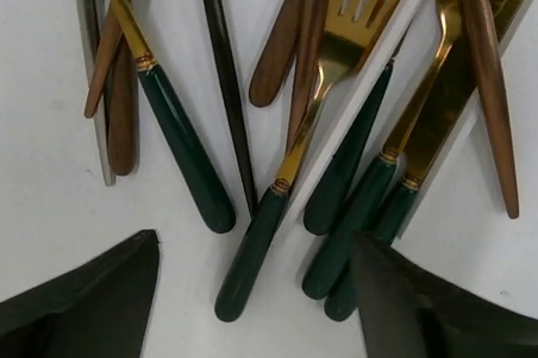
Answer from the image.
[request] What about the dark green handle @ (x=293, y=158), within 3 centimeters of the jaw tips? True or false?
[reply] False.
